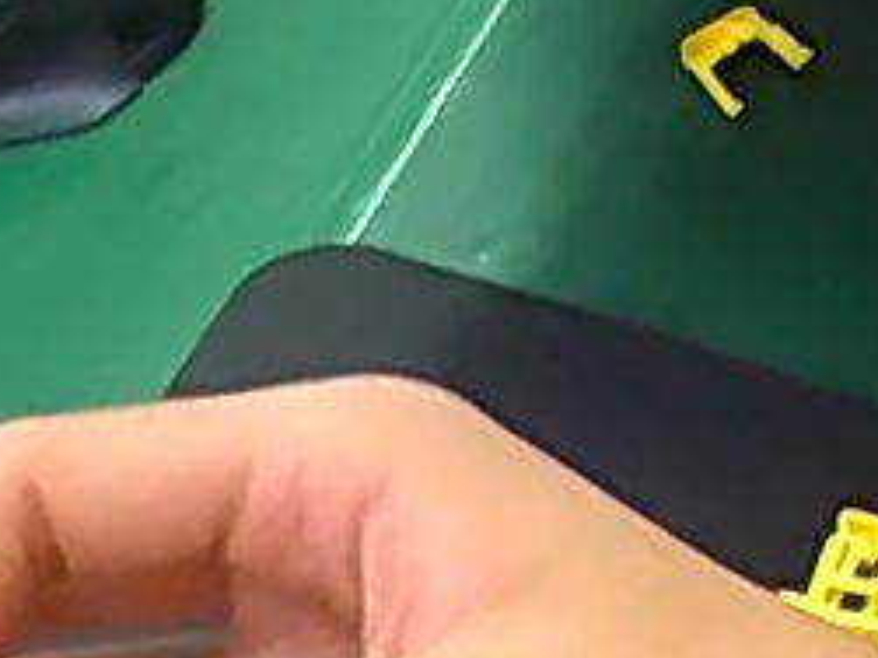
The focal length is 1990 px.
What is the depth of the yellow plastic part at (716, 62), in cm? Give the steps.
Opposite edges: (697, 87), (786, 24)
Physical span ≈ 2.7 cm
Span in pixels = √((786 − 697)² + (87 − 24)²) = 109 px
Distance = focal length × physical span / span in pixels = 1990 × 2.7 / 109 = 49.3 cm
